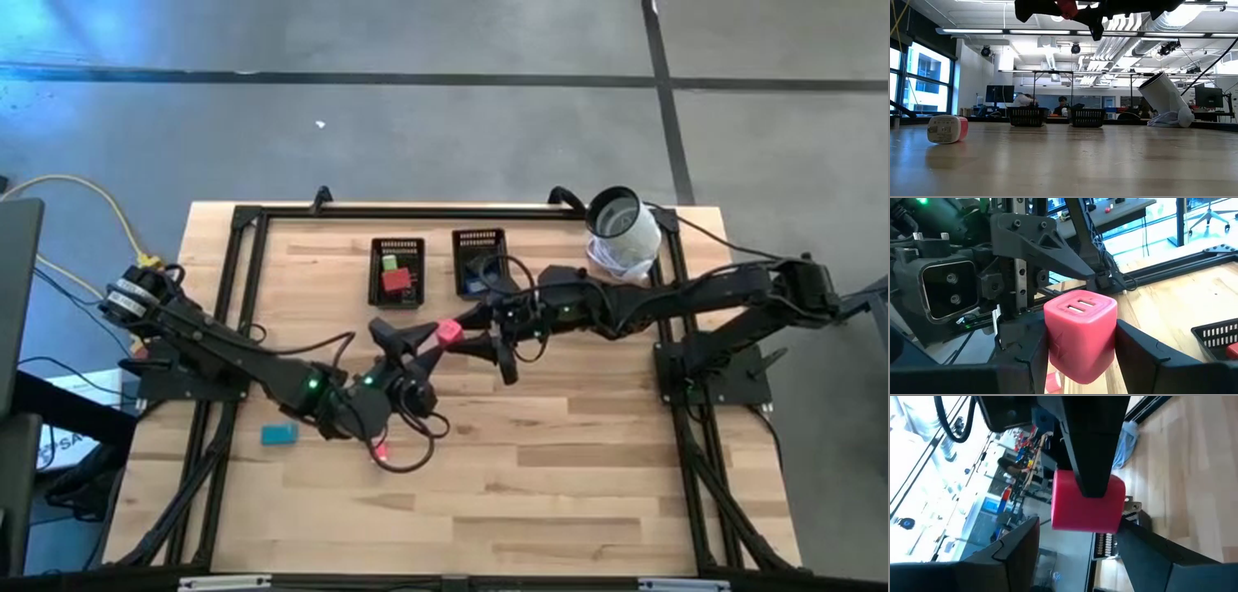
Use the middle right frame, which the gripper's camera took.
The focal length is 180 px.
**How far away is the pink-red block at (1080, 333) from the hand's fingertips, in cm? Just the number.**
2.5

